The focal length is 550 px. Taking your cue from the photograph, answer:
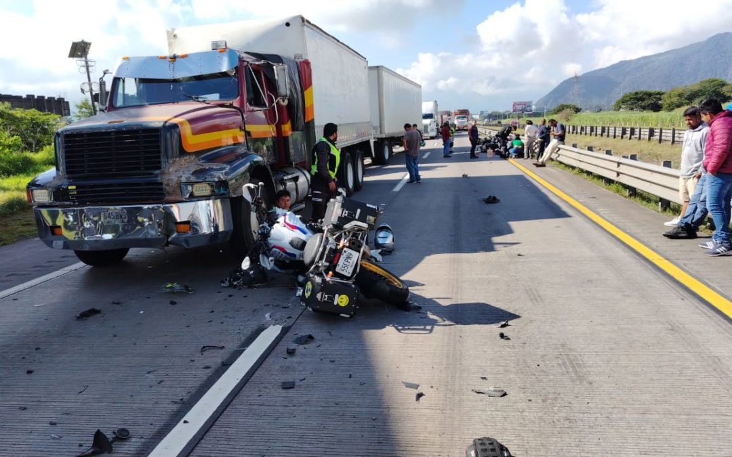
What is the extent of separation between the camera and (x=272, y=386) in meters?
3.76

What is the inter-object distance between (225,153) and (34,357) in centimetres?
326

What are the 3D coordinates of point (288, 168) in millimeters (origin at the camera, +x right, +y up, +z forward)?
(-1355, 1053, 9539)

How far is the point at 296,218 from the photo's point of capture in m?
6.38

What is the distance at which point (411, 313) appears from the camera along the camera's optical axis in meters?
5.10

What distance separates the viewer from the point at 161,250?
27.4ft

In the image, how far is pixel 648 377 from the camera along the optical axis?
11.9 feet

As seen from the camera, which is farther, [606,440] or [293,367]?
[293,367]

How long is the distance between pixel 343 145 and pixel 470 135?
533 inches

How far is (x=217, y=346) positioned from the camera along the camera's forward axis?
4469mm

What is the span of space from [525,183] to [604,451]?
12.6m

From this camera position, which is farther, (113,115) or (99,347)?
(113,115)

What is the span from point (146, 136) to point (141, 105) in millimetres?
2058

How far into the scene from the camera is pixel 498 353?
413 centimetres

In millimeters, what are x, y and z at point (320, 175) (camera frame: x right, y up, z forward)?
(-725, 850, 8789)

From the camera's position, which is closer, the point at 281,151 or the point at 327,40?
the point at 281,151

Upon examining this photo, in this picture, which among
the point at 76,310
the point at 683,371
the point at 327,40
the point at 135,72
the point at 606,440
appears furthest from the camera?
the point at 327,40

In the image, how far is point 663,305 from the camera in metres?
4.95

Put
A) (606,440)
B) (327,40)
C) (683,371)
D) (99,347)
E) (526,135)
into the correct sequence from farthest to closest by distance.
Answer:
(526,135) > (327,40) > (99,347) > (683,371) > (606,440)

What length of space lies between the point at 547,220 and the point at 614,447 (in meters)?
6.96

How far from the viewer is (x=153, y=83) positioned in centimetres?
807

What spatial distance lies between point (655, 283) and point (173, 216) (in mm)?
5140

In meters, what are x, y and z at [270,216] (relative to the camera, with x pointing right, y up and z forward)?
(-1.15, 0.15, 6.55)
